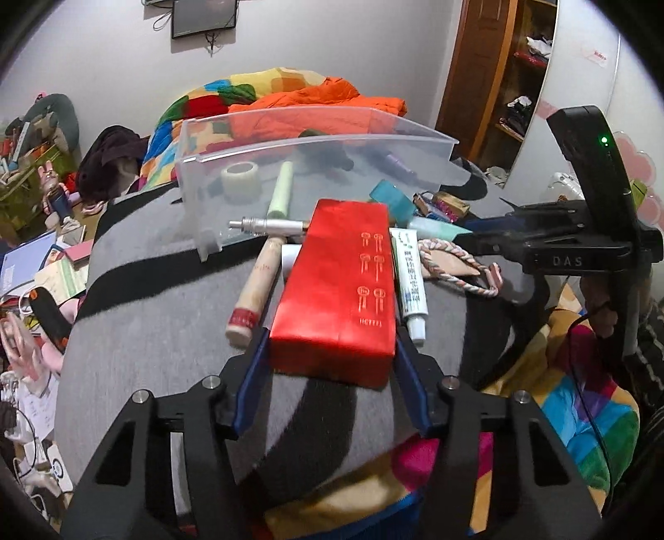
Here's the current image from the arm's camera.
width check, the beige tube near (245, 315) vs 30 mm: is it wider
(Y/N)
N

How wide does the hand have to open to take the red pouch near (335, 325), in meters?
roughly 0.053 m

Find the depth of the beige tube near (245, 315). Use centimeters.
The depth is 12.4 cm.

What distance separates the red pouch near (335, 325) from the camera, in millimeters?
Close to 109 mm.

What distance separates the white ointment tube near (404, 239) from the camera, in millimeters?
Close to 167 mm.

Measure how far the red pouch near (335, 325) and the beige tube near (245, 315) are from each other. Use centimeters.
Close to 4.8 cm.

